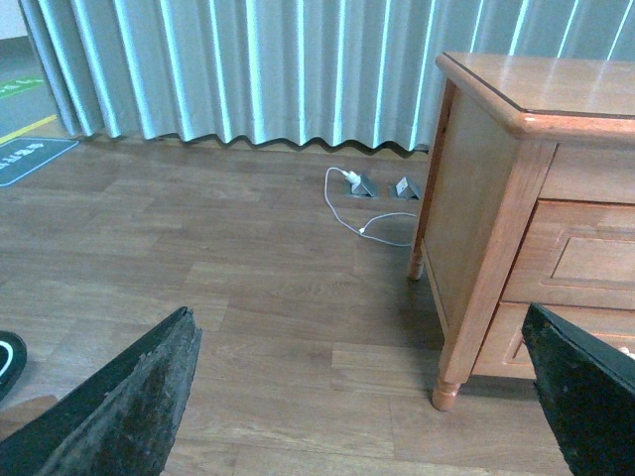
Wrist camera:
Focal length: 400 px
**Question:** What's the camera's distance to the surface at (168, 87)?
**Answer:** 156.8 cm

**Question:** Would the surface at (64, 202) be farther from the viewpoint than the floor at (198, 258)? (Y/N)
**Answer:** Y

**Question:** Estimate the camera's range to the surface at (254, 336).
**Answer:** 82.6 cm

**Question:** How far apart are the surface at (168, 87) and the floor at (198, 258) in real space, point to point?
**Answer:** 89.3 cm

